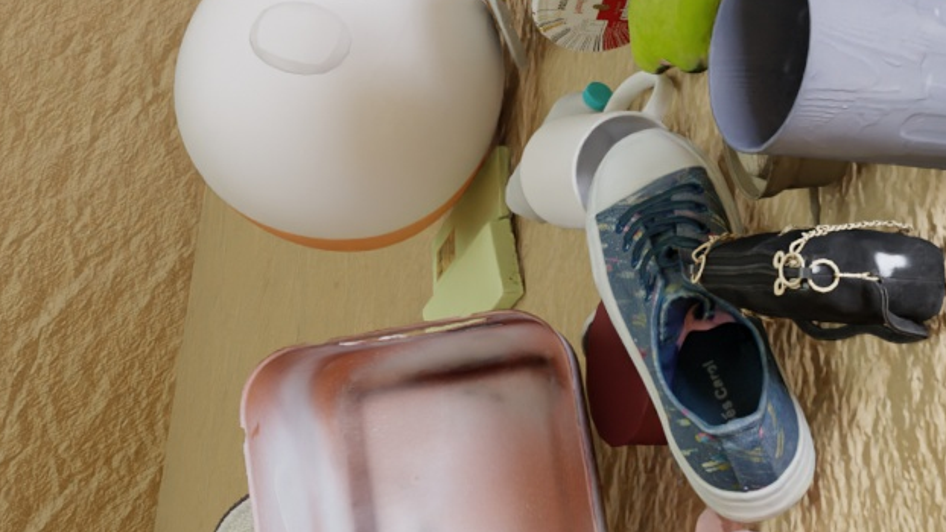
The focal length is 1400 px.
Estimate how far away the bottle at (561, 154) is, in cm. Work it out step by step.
Opposite edges: (595, 81), (561, 226)
Actual size across the view ≈ 10.3 cm
Apparent size = √((595 − 561)² + (226 − 81)²) = 149 px
Depth = focal length × actual size / apparent size = 1400 × 10.3 / 149 = 96.8 cm
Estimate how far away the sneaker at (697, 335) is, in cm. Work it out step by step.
Opposite edges: (621, 139), (764, 520)
Actual size across the view ≈ 20.8 cm
Apparent size = √((764 − 621)² + (520 − 139)²) = 407 px
Depth = focal length × actual size / apparent size = 1400 × 20.8 / 407 = 71.5 cm
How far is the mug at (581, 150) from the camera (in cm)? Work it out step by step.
Opposite edges: (649, 72), (527, 219)
Actual size across the view ≈ 11.9 cm
Apparent size = √((649 − 527)² + (219 − 72)²) = 191 px
Depth = focal length × actual size / apparent size = 1400 × 11.9 / 191 = 87.2 cm
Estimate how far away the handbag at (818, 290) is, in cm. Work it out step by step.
Opposite edges: (690, 274), (945, 285)
Actual size across the view ≈ 11.5 cm
Apparent size = √((945 − 690)² + (285 − 274)²) = 255 px
Depth = focal length × actual size / apparent size = 1400 × 11.5 / 255 = 63.1 cm
